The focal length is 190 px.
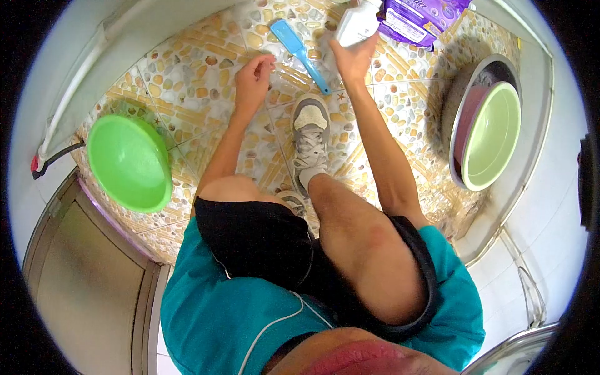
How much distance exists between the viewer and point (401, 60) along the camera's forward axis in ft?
1.311

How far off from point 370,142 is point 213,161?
29.8 centimetres

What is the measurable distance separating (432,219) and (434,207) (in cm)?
9.8

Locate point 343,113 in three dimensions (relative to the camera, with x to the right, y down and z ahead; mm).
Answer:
(119, -195, 499)

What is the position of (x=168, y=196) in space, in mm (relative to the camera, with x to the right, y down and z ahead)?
(-377, 36, 449)

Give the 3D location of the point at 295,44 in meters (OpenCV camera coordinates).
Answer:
(-0.013, -0.311, 0.344)

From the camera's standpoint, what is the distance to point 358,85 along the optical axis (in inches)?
12.07

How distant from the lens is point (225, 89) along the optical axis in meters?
0.420

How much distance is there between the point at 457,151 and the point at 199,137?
0.812 m

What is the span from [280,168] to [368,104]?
35.5cm

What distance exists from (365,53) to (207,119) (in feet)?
1.393

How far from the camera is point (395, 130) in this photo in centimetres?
55.3

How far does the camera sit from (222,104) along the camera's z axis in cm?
44.2

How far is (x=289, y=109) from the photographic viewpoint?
1.590 feet

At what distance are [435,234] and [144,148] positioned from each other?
697 mm

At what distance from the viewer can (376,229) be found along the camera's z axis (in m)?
0.204

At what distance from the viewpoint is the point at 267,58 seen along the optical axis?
0.332m

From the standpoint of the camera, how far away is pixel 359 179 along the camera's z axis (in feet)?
2.143
